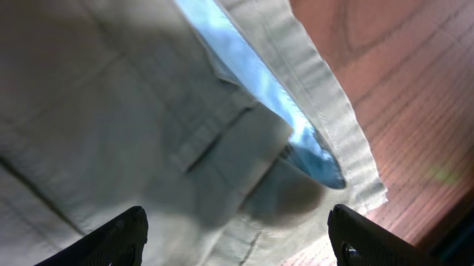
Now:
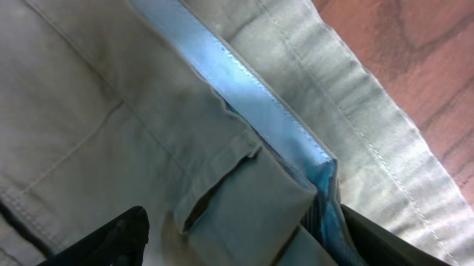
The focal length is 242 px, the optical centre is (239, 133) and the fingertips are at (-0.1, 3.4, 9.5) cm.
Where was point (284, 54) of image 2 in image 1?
[263, 36]
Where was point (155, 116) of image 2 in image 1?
[157, 69]
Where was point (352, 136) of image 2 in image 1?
[308, 105]
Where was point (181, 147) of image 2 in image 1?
[180, 100]
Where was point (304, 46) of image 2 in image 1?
[279, 33]
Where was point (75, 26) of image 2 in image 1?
out of view
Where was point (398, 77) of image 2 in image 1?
[340, 69]
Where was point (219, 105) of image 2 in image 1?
[213, 68]
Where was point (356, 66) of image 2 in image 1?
[315, 54]
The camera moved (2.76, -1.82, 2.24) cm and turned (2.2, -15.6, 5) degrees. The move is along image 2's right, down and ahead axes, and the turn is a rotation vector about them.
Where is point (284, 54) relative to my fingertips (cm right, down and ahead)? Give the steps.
In image 1: (263, 36)
Lens distortion: small
With the camera's turn undone = (263, 36) rotated by (-2.2, 15.6, -5) degrees = (323, 36)
Parallax in x = 323 - 284 = 39 px
Pixels from centre = 323 - 239 = 84 px
Depth = (focal length * move right - pixels from centre * move ahead) / parallax = (242 * 2.76 - 84 * 2.24) / 39 = (667.92 - 188.16) / 39 = 479.76 / 39 = 12.3 cm
Right of the camera = (x - centre x) * depth / focal length = (284 - 239) * 12.3 / 242 = 2.3 cm
Down from the camera = (y - centre y) * depth / focal length = (54 - 133) * 12.3 / 242 = -4.0 cm
From the fingertips = (right, down, depth) - fingertips = (2.3, -4.0, 12.3) - (-0.1, 3.4, 9.5) = (2.4, -7.4, 2.8) cm
Between the fingers? no
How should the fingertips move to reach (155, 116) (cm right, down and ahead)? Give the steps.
In image 1: (157, 69)
Lens distortion: small
With the camera's turn undone = (157, 69) rotated by (-2.2, 15.6, -5) degrees = (222, 86)
Parallax in x = 222 - 155 = 67 px
Pixels from centre = 222 - 239 = -17 px
Depth = (focal length * move right - pixels from centre * move ahead) / parallax = (242 * 2.76 - (-17) * 2.24) / 67 = (667.92 - (-38.08)) / 67 = 706 / 67 = 10.5 cm
Right of the camera = (x - centre x) * depth / focal length = (155 - 239) * 10.5 / 242 = -3.6 cm
Down from the camera = (y - centre y) * depth / focal length = (116 - 133) * 10.5 / 242 = -0.7 cm
From the fingertips = (right, down, depth) - fingertips = (-3.6, -0.7, 10.5) - (-0.1, 3.4, 9.5) = (-3.5, -4.1, 1.0) cm
Between the fingers? no
